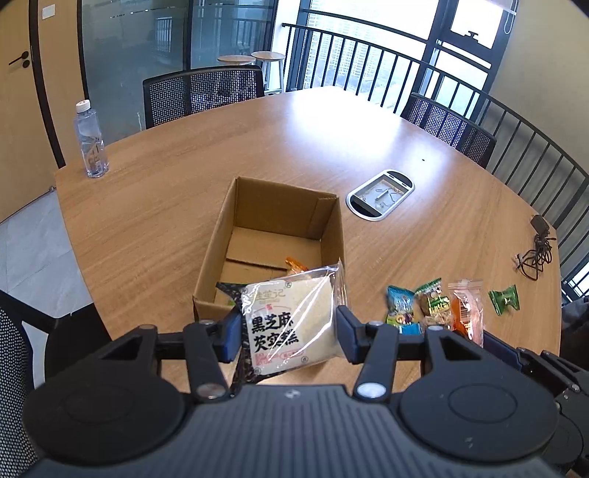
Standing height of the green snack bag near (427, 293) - 2.6 centimetres.
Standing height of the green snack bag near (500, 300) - 3.1 centimetres.
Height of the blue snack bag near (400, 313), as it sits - 1.8 centimetres.
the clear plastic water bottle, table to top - 16.2 centimetres.
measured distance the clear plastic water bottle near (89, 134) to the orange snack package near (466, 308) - 65.3 centimetres.
